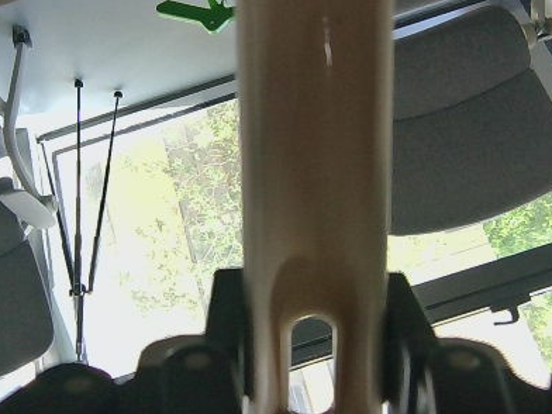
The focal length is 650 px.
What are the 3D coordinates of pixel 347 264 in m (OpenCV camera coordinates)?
(0.014, 0.011, 0.131)

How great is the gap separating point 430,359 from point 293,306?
0.106 ft

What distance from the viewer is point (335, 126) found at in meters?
0.125

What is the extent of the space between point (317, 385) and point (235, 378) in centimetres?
6.6

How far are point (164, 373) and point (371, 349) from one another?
2.00 inches

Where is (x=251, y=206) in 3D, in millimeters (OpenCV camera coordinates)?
(-5, 0, 132)

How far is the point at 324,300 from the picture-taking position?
0.436 feet

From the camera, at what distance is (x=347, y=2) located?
0.398ft

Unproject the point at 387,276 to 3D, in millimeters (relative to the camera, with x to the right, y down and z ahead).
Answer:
(23, 14, 136)

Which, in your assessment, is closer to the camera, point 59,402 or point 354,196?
point 59,402

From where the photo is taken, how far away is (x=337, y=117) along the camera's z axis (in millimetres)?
124

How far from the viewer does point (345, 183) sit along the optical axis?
127 mm

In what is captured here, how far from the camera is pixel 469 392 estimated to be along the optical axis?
101 mm

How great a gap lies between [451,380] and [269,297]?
0.042 metres

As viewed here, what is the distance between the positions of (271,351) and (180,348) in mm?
32

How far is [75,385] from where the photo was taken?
0.098 metres

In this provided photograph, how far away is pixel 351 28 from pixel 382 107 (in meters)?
0.017

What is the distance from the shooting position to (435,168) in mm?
1129

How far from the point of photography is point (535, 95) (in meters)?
1.147
